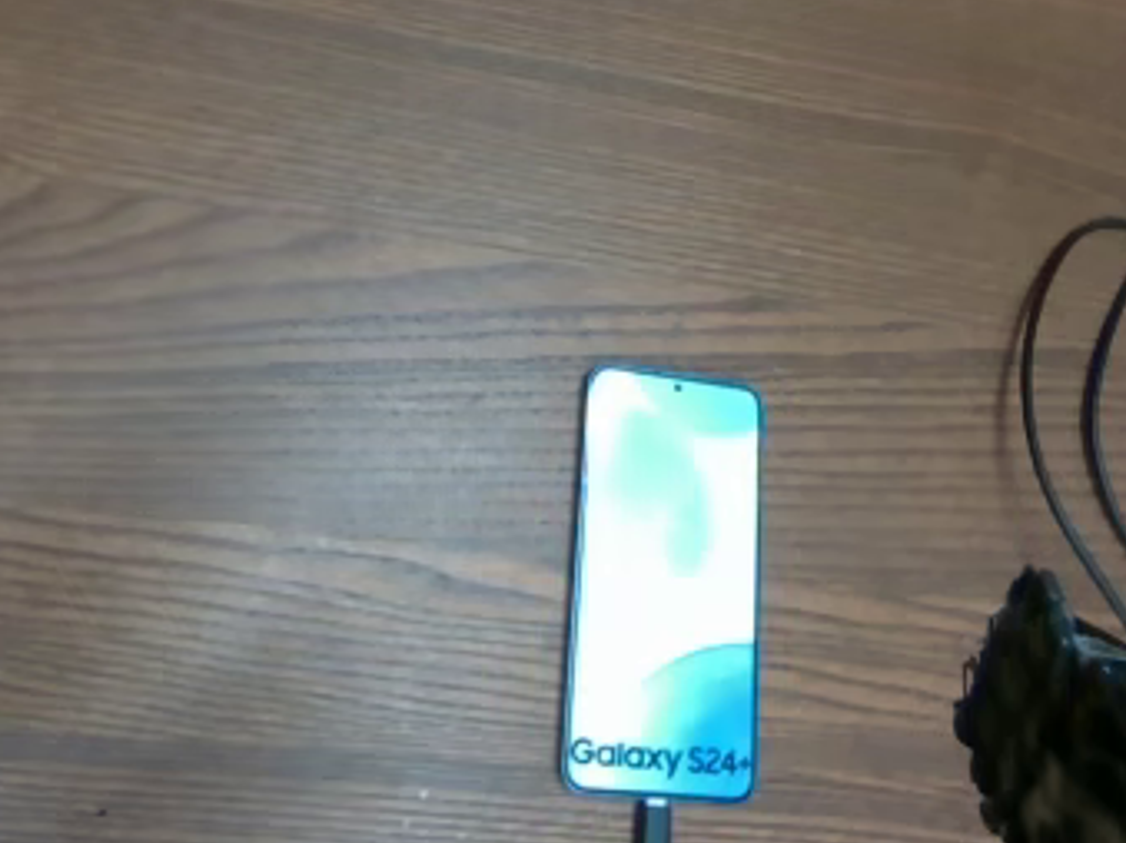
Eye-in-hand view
Before I go further, how long is the phone, in centimetres? 16 centimeters
How wide does the hand have to open to take the phone, in centimetres? 8 centimeters
If I'm looking through this camera, how far away is the phone, in centimetres? 41 centimeters
